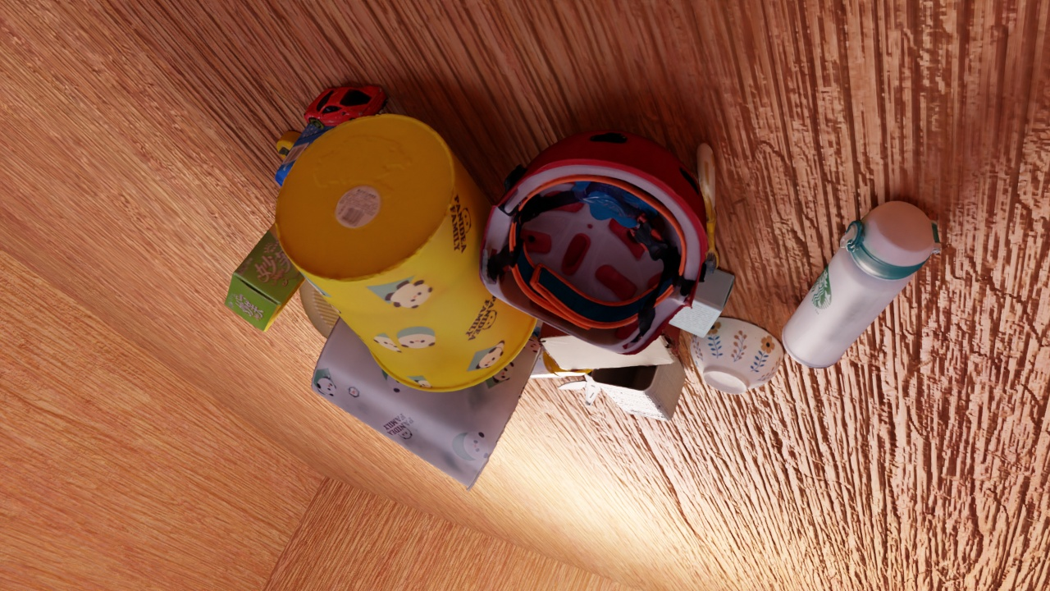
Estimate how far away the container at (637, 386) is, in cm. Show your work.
Opposite edges: (593, 381), (684, 370)
Actual size parallel to the image plane ≈ 12.7 cm
Apparent size = √((684 − 593)² + (381 − 370)²) = 92 px
Focal length ≈ 750 px
Distance = focal length × actual size / apparent size = 750 × 12.7 / 92 = 103.5 cm
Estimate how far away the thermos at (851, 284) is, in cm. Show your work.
Opposite edges: (921, 209), (787, 353)
Actual size parallel to the image plane ≈ 18.6 cm
Apparent size = √((921 − 787)² + (353 − 209)²) = 197 px
Distance = focal length × actual size / apparent size = 750 × 18.6 / 197 = 70.8 cm
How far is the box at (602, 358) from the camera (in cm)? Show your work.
Opposite edges: (542, 346), (677, 357)
Actual size parallel to the image plane ≈ 17.1 cm
Apparent size = √((677 − 542)² + (357 − 346)²) = 135 px
Distance = focal length × actual size / apparent size = 750 × 17.1 / 135 = 95.0 cm
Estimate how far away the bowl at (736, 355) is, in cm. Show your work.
Opposite edges: (690, 354), (783, 354)
Actual size parallel to the image plane ≈ 11.5 cm
Apparent size = 783 − 690 = 93 px
Distance = focal length × actual size / apparent size = 750 × 11.5 / 93 = 92.7 cm
